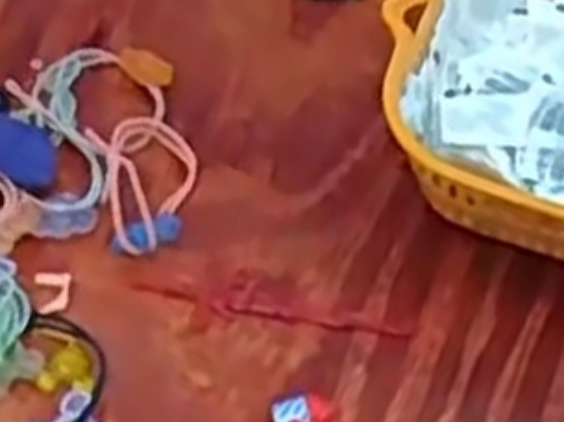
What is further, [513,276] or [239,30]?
[239,30]

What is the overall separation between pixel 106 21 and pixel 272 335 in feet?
0.551

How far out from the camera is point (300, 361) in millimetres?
465

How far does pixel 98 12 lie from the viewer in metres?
0.560

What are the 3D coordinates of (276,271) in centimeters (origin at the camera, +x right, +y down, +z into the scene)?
(-0.2, 2.2, 48.4)

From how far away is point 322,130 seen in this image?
0.522m

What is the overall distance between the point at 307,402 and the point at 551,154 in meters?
0.127

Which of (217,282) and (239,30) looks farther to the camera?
(239,30)

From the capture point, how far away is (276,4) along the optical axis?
0.563 metres

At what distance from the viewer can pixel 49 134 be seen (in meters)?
0.512

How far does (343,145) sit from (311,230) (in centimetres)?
4.2

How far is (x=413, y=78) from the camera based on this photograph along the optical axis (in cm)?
48.0

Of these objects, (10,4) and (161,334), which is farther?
(10,4)

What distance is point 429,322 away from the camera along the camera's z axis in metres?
0.472

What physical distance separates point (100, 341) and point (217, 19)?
0.159 metres

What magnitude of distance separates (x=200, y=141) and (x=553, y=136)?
0.135 m

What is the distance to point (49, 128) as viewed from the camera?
20.20 inches

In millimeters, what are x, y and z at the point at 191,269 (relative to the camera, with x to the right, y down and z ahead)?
(-33, 21, 485)

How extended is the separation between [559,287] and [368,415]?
0.282 feet

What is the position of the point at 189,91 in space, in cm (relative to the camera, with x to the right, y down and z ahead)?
(-3.7, -4.8, 53.2)

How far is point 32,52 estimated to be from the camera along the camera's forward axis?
1.779 feet
